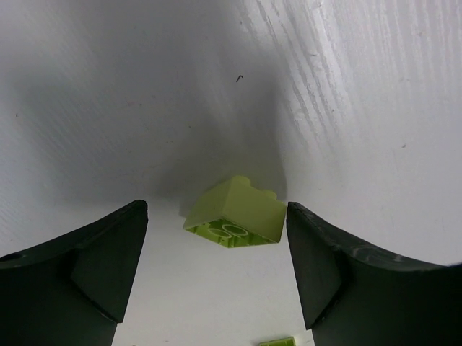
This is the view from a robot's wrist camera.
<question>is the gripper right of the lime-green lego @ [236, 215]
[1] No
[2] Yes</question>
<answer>[1]</answer>
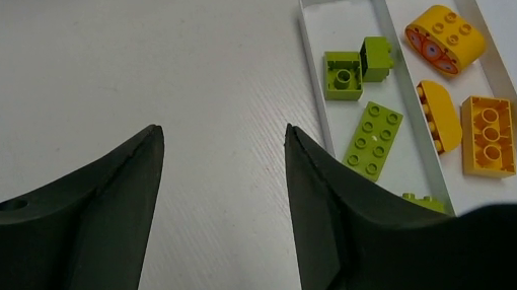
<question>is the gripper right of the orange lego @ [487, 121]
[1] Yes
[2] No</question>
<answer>[2]</answer>
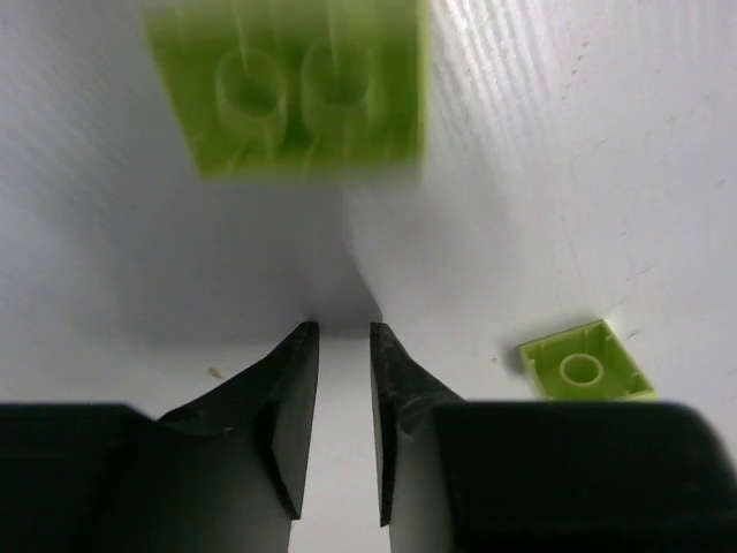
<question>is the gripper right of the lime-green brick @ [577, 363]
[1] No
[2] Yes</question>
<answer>[1]</answer>
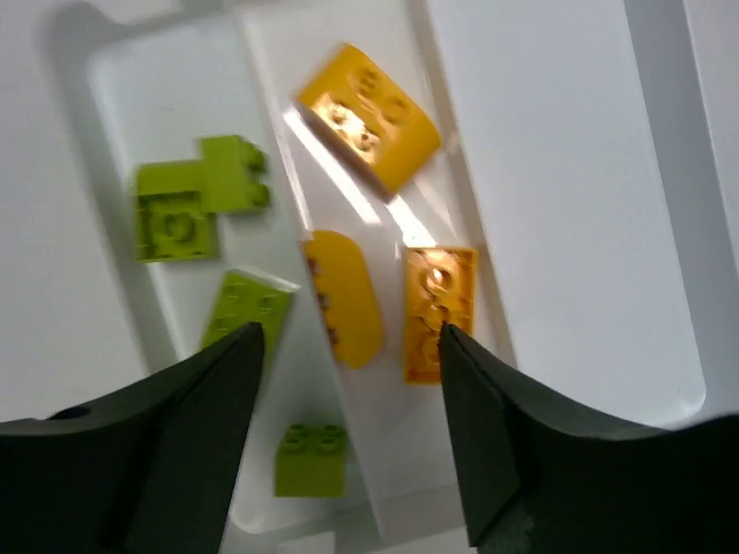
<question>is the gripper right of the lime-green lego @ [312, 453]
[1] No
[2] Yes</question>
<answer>[2]</answer>
